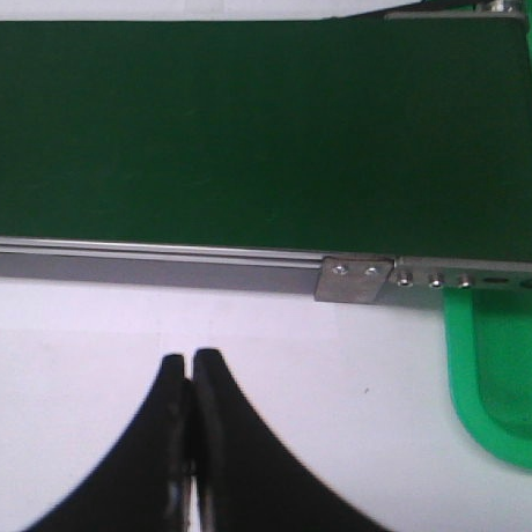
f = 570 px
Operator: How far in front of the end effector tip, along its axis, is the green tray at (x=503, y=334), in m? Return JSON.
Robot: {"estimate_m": 0.19}
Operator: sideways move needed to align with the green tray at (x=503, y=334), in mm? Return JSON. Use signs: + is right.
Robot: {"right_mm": 177}
